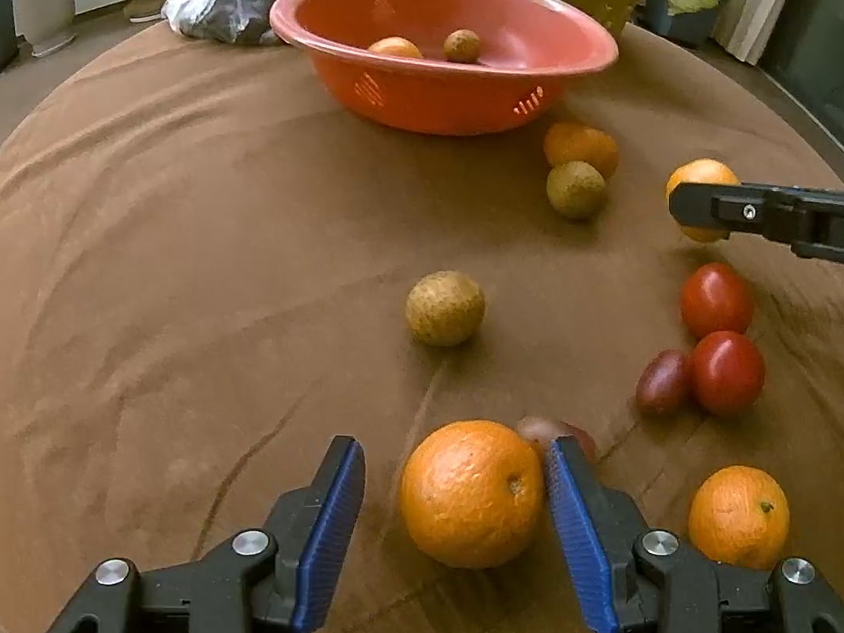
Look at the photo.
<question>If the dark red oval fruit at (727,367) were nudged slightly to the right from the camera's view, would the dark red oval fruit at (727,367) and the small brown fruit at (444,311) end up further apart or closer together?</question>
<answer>further apart</answer>
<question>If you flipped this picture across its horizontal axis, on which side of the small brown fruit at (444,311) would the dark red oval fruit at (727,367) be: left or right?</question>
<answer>right</answer>
